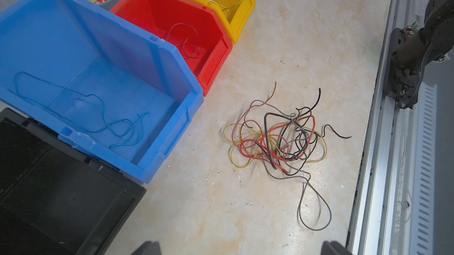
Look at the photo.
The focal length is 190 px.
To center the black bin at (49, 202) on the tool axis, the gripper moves 0.259 m left and 0.098 m down.
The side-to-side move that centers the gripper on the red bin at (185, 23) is 0.091 m left.
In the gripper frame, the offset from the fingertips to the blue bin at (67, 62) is 0.271 m left, 0.058 m up and 0.259 m forward.
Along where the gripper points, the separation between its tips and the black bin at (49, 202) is 0.132 m.
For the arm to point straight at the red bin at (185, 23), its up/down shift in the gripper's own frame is 0.114 m up.
